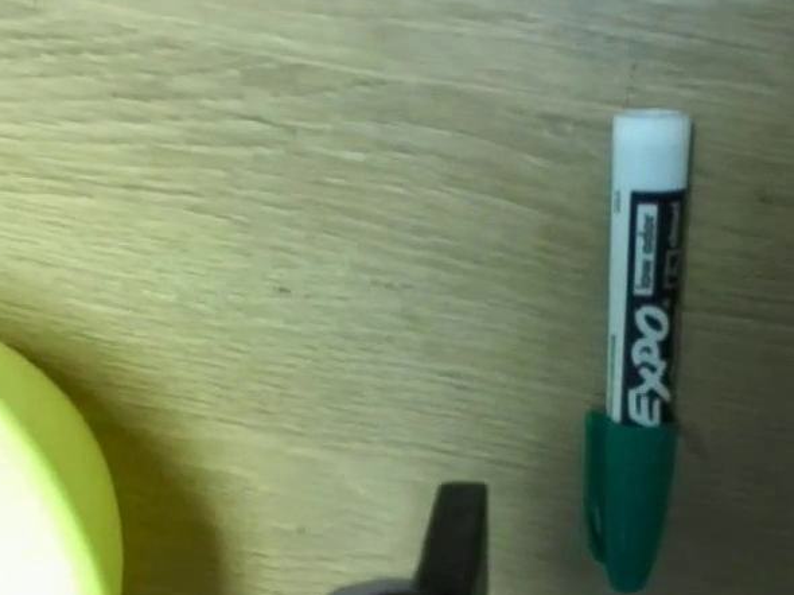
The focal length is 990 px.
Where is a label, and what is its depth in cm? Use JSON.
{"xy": [654, 206], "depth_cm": 23.4}
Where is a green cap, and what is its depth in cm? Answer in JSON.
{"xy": [630, 452], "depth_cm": 26.2}
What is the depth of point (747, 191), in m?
0.244
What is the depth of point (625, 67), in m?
0.237
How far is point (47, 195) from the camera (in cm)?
26.9
